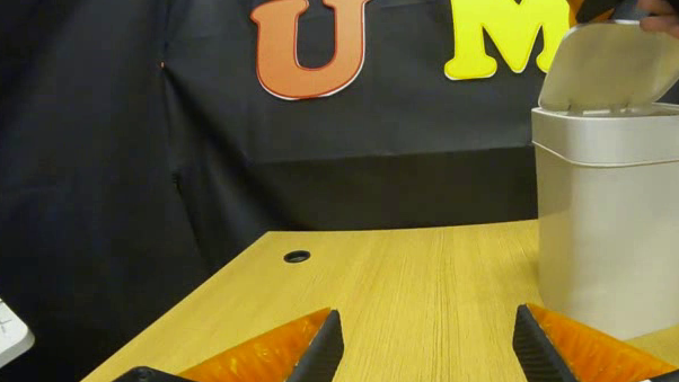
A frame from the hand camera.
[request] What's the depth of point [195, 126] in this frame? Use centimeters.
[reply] 83 centimeters
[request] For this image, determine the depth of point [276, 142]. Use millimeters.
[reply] 778 millimeters
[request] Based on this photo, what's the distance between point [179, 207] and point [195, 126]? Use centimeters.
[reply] 23 centimeters
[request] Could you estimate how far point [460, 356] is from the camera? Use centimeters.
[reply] 33 centimeters
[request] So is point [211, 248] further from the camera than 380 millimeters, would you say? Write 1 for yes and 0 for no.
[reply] 1
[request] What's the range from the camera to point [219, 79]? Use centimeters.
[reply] 78 centimeters
